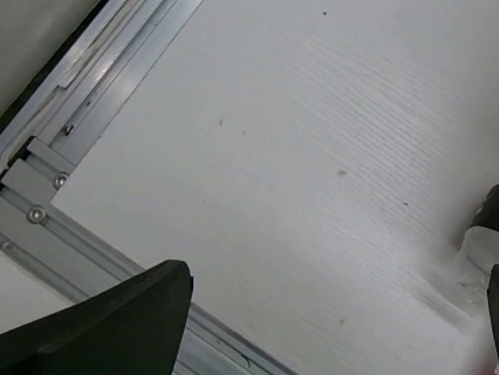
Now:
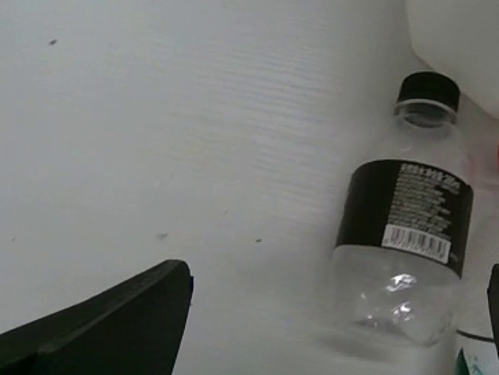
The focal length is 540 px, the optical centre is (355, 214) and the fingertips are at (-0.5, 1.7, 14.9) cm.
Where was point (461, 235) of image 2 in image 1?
out of view
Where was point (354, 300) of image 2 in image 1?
[471, 265]
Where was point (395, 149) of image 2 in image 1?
out of view
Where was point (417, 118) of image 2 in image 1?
out of view
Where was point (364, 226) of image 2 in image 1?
[496, 219]
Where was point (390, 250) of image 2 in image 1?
out of view
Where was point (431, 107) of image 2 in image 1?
out of view
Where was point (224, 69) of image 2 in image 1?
[429, 78]
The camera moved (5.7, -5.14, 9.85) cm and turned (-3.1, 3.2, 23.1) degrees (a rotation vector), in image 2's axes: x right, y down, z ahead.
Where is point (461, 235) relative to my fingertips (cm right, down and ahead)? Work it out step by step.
In image 1: out of view, so can't triangulate
Depth by eye ≈ 24.2 cm
Right of the camera = (x − centre x) × depth ÷ focal length = (461 − 355) × 24.2 ÷ 540 = 4.8 cm
Down from the camera = (y − centre y) × depth ÷ focal length = (235 − 214) × 24.2 ÷ 540 = 0.9 cm
From the fingertips = (right, down, depth) − fingertips = (4.8, 0.9, 24.2) − (-0.5, 1.7, 14.9) = (5.3, -0.8, 9.3) cm
Is that point where the fingertips would close? no
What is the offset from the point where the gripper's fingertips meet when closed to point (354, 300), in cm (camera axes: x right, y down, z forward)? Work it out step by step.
In image 1: (471, 265)
Lens distortion: small
Without the rotation = (471, 265) rotated by (3.1, -3.2, -23.1) degrees = (445, 193)
Disparity in y = 193 − 300 = -107 px
Pixels from centre = 193 − 214 = -21 px
Depth = (focal length × move down − pixels from centre × move ahead) ÷ disparity = (540 × (-5.14) − (-21) × 9.85) ÷ (-107) = (-2775.6 − (-206.85)) ÷ (-107) = -2568.75 ÷ (-107) = 24.0 cm
Right of the camera = (x − centre x) × depth ÷ focal length = (354 − 355) × 24.0 ÷ 540 = 0.0 cm
Down from the camera = (y − centre y) × depth ÷ focal length = (300 − 214) × 24.0 ÷ 540 = 3.8 cm
From the fingertips = (right, down, depth) − fingertips = (0.0, 3.8, 24.0) − (-0.5, 1.7, 14.9) = (0.5, 2.1, 9.1) cm
Is that point where the fingertips would close? no
